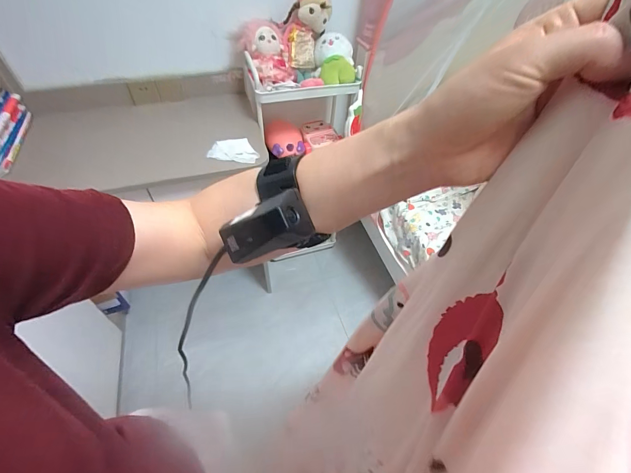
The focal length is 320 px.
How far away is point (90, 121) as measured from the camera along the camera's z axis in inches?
44.78

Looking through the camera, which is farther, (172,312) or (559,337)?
(172,312)

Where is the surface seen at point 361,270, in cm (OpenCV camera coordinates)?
(24.1, 17.9, 166.9)

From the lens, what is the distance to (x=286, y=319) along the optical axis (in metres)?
1.523

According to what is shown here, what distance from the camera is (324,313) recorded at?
1554 mm

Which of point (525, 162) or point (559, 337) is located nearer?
point (559, 337)

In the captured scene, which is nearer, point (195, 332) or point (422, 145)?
point (422, 145)

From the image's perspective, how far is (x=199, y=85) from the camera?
1.134m

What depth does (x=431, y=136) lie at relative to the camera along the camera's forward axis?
0.590 feet

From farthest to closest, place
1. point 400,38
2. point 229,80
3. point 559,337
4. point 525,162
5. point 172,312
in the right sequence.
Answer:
1. point 172,312
2. point 229,80
3. point 400,38
4. point 525,162
5. point 559,337

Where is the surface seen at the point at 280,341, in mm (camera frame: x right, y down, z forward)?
(-160, 476, 1450)

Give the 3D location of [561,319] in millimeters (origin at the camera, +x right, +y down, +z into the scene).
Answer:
(102, 35, 133)

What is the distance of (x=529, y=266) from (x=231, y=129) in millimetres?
1138

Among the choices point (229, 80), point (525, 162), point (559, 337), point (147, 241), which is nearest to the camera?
point (559, 337)

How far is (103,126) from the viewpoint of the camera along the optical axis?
1156mm

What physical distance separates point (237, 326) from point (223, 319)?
77 millimetres

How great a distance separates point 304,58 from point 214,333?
3.864 ft

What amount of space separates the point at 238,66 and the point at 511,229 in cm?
115.9

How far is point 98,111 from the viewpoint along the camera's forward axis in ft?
3.654

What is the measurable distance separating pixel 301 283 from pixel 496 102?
1.535 meters

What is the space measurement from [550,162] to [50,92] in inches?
55.52

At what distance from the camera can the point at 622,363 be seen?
4.51 inches

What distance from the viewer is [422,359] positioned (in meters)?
0.252
